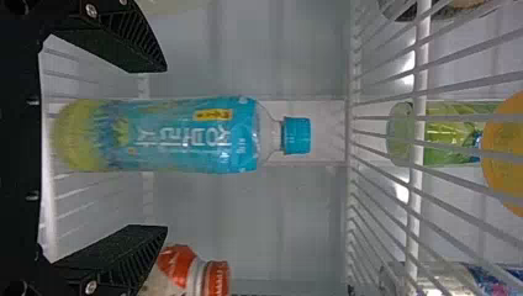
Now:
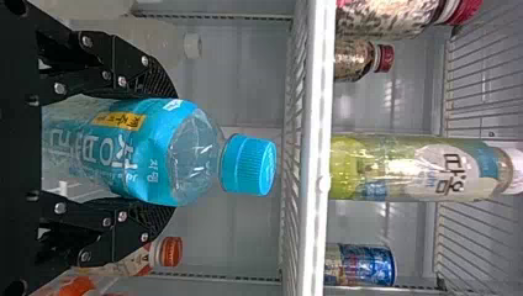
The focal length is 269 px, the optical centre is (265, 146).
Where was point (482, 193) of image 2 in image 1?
out of view
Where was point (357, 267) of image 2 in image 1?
out of view
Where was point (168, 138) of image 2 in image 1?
moved
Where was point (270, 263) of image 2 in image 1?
[330, 277]
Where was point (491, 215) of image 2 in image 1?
out of view
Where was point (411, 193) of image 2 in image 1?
out of view
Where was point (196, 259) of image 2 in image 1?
[236, 272]
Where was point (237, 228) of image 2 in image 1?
[287, 233]
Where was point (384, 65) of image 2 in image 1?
out of view
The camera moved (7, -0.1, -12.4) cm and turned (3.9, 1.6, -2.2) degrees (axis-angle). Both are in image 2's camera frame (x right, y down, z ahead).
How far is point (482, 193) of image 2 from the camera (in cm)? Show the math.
In image 1: out of view, so can't triangulate
Depth ≈ 20.9 cm
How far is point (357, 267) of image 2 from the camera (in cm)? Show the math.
In image 1: out of view, so can't triangulate
Depth ≈ 33.5 cm
